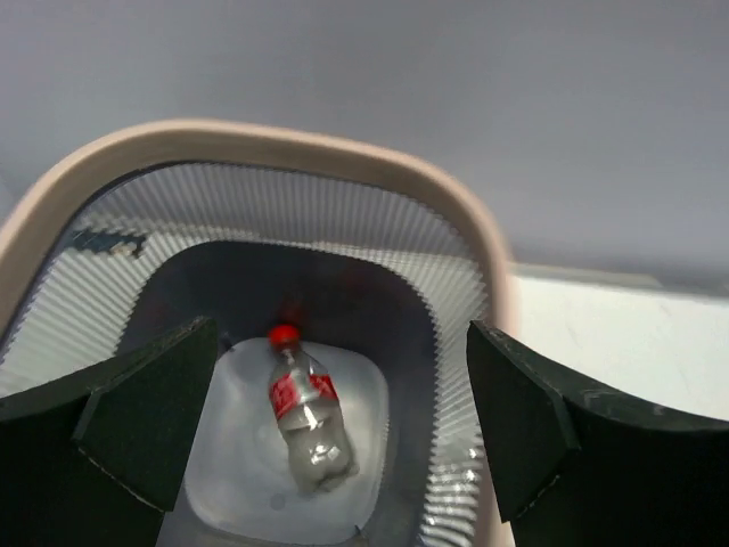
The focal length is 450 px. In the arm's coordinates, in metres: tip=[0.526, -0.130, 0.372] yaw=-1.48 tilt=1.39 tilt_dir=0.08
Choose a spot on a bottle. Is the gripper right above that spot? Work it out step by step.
Bottle: pixel (304, 401)
Spot straight below the gripper: (318, 455)
Error right in the picture ≈ -0.016 m
Error up in the picture ≈ 0.048 m
Picture right, in the arm's axes = (cos(yaw), sin(yaw)) = (cos(-1.48), sin(-1.48)) = (0.091, -0.996)
Picture up, in the arm's axes = (-sin(yaw), cos(yaw)) = (0.996, 0.091)
Move = error right × picture right + error up × picture up = -0.016 × (0.091, -0.996) + 0.048 × (0.996, 0.091) = (0.046, 0.020) m
Goal = tip + move = (0.526, -0.130) + (0.046, 0.020) = (0.572, -0.110) m
Length of the move = √(0.046² + 0.020²) = 0.050 m
Lined up (within 0.02 m)? 0.050 ≥ 0.02, so no
